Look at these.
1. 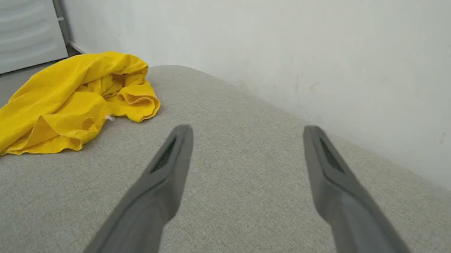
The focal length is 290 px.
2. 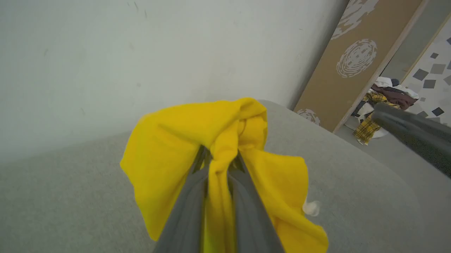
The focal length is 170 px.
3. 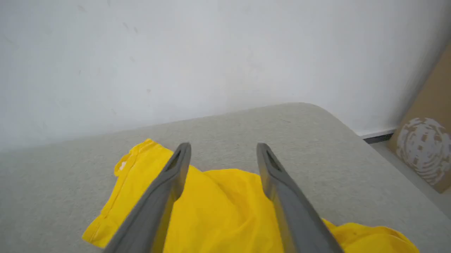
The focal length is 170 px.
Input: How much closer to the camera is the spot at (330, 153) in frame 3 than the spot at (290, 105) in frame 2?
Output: 72.4cm
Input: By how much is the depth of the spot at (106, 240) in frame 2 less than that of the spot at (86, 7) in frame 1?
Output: 110.6cm
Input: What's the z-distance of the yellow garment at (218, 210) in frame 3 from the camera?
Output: 18.8cm
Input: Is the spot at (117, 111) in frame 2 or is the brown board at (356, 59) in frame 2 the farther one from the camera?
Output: the brown board at (356, 59) in frame 2
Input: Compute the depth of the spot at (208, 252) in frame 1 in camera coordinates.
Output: 24.4cm
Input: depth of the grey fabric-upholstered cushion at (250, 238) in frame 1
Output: 25.3cm
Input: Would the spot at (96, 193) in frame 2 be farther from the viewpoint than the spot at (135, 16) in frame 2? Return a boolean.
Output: false
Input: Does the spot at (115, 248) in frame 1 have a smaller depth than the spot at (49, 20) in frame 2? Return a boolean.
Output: true
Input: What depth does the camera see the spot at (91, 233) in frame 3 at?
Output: 20.1cm
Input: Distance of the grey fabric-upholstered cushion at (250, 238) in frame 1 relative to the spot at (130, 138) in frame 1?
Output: 20.2cm
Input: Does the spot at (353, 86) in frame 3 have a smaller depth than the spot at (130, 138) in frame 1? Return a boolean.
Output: false
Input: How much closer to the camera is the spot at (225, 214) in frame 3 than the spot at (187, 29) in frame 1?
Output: 58.9cm
